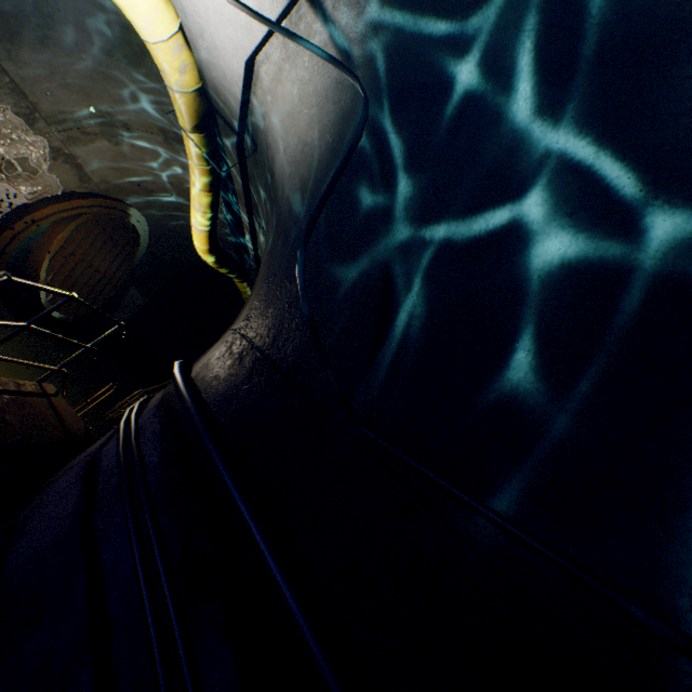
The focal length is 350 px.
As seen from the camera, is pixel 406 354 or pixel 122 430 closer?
pixel 406 354

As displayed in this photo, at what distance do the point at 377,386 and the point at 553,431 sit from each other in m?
0.84

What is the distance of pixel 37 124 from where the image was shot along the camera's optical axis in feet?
16.5

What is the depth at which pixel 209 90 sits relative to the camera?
388 centimetres

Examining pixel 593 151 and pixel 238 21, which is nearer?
pixel 593 151

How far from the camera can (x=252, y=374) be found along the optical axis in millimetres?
2439

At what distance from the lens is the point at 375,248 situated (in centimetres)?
213

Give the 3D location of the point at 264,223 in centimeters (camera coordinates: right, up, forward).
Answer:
(-123, 185, 520)

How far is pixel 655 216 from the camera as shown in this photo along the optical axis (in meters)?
1.11

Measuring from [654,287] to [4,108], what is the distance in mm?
7238

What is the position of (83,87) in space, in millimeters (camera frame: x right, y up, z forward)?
(-3606, 3561, 4758)

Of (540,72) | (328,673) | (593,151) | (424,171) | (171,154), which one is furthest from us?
(171,154)

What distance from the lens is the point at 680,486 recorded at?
0.96m

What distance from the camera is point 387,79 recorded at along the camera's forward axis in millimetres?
1968

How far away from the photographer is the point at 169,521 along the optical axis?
6.33 feet

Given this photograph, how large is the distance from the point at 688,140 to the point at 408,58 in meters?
1.38

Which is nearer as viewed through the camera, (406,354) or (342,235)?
(406,354)

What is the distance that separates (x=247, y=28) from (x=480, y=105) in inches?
89.0

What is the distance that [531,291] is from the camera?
1.40 meters

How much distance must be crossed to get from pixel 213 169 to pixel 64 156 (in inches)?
114

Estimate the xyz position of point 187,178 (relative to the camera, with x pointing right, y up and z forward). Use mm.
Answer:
(-2970, 3133, 6488)

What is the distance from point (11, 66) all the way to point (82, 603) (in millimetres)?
6093

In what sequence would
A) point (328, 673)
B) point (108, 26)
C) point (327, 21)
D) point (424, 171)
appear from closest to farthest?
point (328, 673)
point (424, 171)
point (327, 21)
point (108, 26)
